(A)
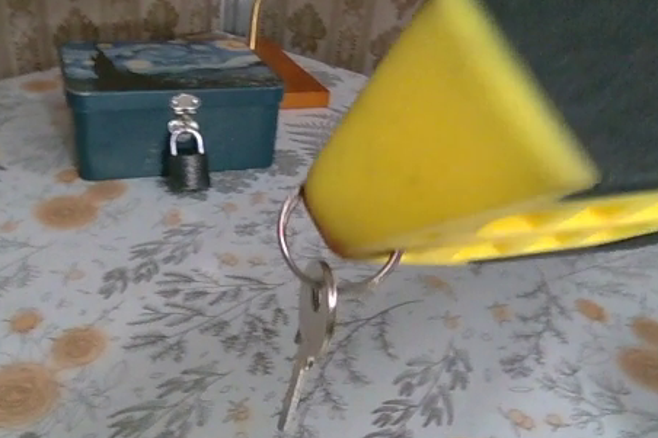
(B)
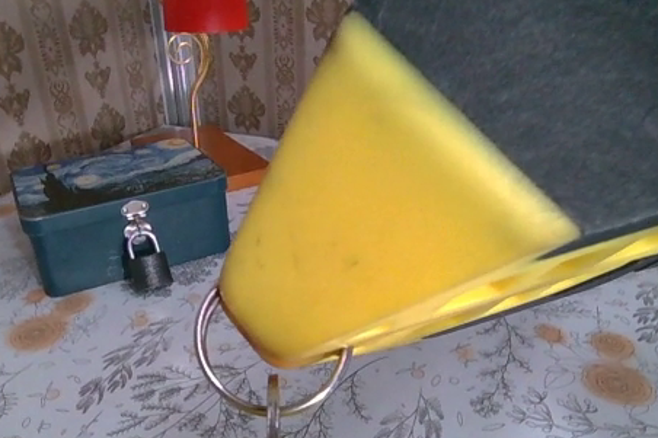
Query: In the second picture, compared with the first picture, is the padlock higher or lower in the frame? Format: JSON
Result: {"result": "lower"}
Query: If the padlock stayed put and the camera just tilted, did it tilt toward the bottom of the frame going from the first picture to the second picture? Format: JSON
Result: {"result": "no"}
